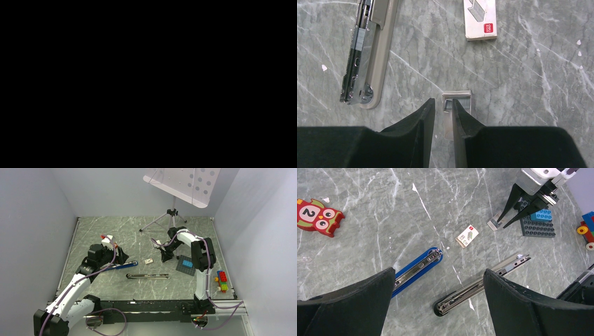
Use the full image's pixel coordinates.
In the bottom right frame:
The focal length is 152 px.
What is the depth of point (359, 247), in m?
0.289
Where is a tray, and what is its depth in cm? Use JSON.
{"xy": [493, 224], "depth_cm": 40.1}
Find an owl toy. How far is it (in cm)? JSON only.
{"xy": [318, 215], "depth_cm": 26.1}
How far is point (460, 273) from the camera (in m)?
0.347
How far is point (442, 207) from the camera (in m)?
0.372
